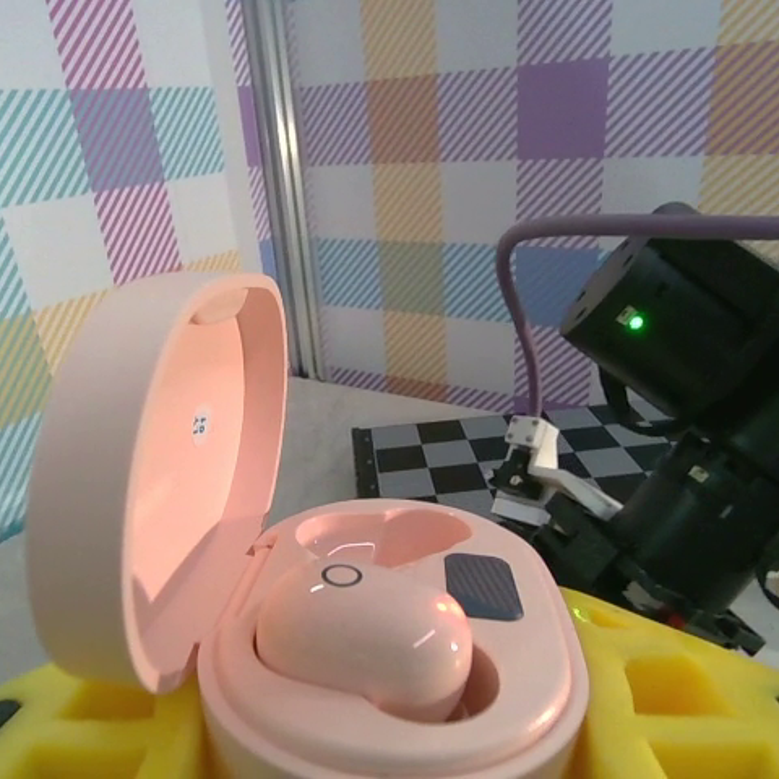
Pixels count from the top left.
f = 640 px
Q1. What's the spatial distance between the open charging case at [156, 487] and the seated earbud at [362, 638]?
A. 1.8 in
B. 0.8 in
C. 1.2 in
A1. C.

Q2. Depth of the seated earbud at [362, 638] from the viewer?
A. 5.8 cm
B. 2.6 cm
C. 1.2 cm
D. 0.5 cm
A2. A.

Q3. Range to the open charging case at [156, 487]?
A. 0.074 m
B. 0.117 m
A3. A.

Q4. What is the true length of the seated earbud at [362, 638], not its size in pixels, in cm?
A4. 2.1 cm

